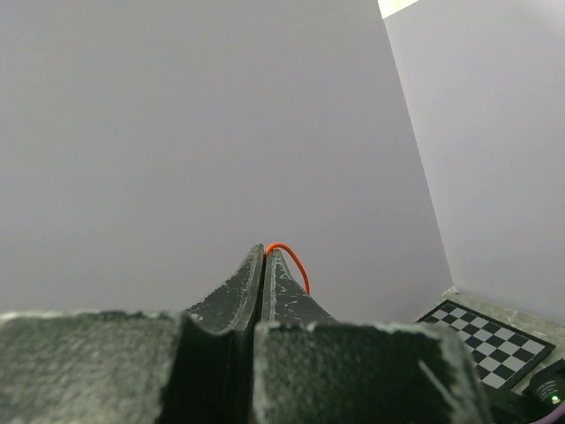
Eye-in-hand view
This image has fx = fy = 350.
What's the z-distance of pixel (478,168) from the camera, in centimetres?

Depth: 92.5 centimetres.

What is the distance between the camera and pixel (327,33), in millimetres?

I'd estimate 829 millimetres.

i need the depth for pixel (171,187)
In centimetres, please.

It's about 68.3 centimetres away.

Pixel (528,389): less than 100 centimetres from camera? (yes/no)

Yes

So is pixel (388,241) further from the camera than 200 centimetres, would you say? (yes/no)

No

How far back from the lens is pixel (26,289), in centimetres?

Depth: 58.6 centimetres.

